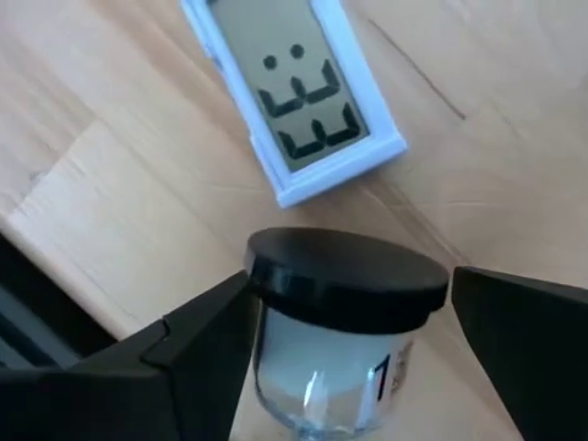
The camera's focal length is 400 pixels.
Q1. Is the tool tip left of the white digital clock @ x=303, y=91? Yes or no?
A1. no

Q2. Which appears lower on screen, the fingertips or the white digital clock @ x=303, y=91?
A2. The fingertips.

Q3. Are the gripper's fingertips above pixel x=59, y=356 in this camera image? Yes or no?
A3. Yes.

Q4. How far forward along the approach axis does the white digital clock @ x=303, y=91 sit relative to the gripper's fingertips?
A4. 0.007 m forward.

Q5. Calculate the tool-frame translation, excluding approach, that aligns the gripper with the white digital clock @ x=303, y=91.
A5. 0.016 m left, then 0.051 m up.

